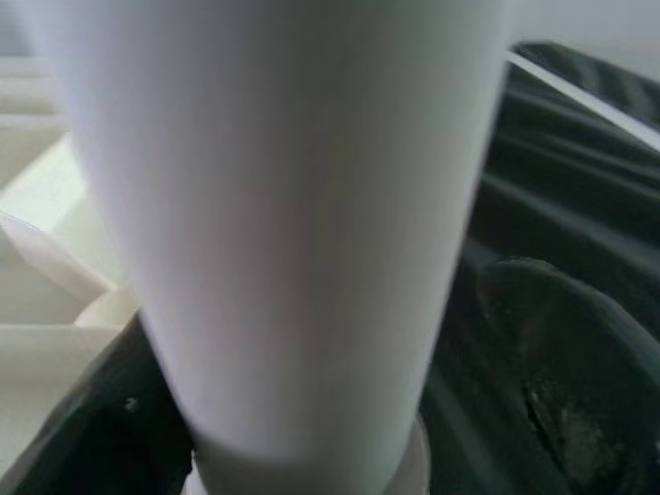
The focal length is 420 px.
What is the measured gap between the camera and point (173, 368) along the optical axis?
6.1cm

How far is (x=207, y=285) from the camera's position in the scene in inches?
2.12

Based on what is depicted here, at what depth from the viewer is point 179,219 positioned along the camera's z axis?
5.0 centimetres

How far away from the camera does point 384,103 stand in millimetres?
46

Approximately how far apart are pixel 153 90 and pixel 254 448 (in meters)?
0.050

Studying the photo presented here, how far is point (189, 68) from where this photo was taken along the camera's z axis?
43 mm

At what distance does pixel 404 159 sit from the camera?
0.166 feet

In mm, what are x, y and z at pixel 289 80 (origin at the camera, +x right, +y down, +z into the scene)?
(-4, -17, 43)

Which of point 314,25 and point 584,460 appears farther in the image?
point 584,460

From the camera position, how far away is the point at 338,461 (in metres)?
0.062

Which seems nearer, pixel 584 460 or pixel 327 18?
pixel 327 18

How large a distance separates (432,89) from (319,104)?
0.016 m

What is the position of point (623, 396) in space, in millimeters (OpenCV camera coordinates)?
(43, 23, 62)

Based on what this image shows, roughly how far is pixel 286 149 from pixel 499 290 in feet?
0.200

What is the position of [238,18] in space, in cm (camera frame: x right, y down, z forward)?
(-0.9, -2.3, 4.2)

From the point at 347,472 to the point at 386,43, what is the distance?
61 millimetres

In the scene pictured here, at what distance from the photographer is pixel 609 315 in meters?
0.067

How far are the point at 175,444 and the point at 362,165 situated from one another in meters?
0.050

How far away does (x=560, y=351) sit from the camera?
72mm
